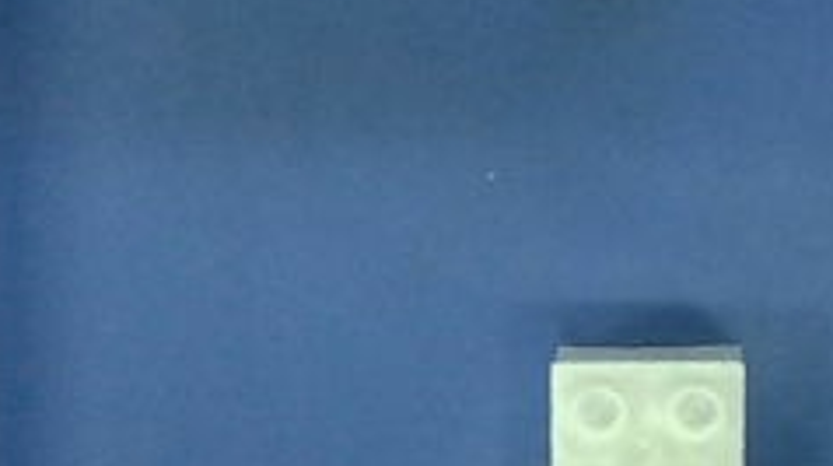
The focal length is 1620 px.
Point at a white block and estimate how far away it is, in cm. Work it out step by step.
Position in the image: (652, 422)
Opposite edges: (551, 448), (743, 448)
Span in pixels = 743 − 551 = 192 px
Real span ≈ 3.5 cm
Depth = focal length × real span / span in pixels = 1620 × 3.5 / 192 = 29.5 cm
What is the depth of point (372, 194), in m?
0.313
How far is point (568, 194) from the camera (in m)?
0.311
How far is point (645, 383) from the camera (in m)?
0.296
